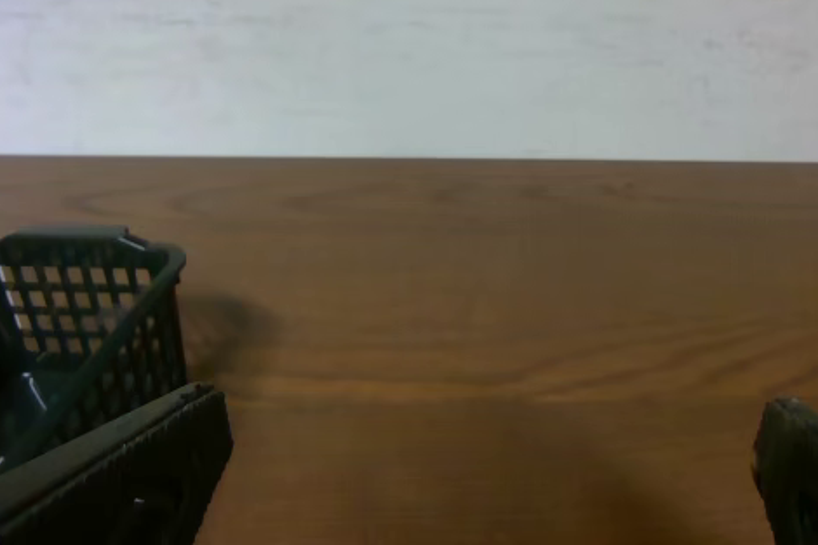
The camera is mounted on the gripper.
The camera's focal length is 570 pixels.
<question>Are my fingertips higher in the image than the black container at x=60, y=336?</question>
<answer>no</answer>
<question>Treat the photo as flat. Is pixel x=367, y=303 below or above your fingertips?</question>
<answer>above</answer>
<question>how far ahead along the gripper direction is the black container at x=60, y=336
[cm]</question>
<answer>18.8 centimeters</answer>
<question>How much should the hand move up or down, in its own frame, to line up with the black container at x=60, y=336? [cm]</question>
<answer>11.5 centimeters down</answer>
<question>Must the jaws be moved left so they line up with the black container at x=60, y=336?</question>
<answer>yes</answer>
